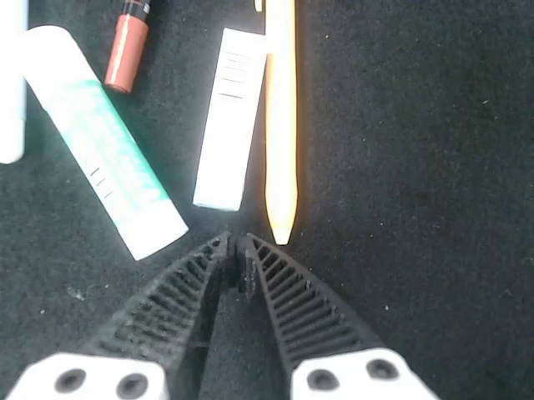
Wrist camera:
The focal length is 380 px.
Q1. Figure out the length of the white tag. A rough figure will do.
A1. Around 0.07 meters.

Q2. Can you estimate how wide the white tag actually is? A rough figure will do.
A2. Around 0.02 meters.

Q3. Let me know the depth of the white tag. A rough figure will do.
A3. Around 0.14 meters.

